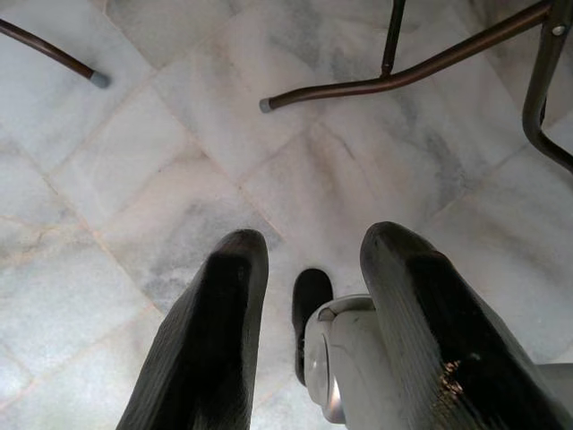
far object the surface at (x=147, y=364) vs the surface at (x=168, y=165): surface at (x=168, y=165)
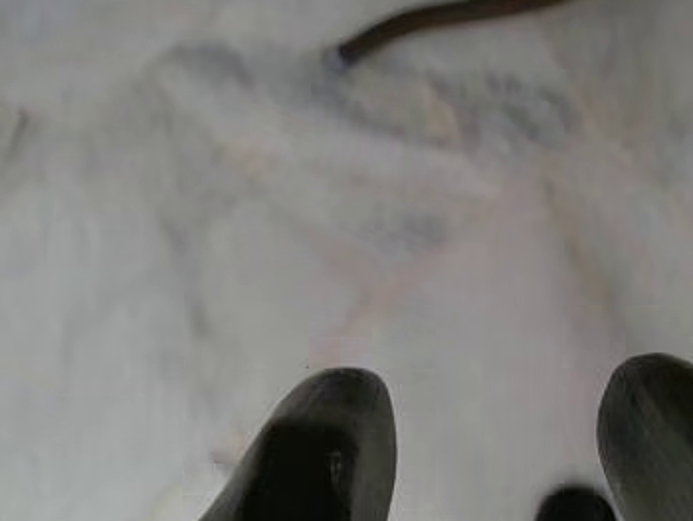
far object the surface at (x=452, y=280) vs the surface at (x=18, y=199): surface at (x=18, y=199)
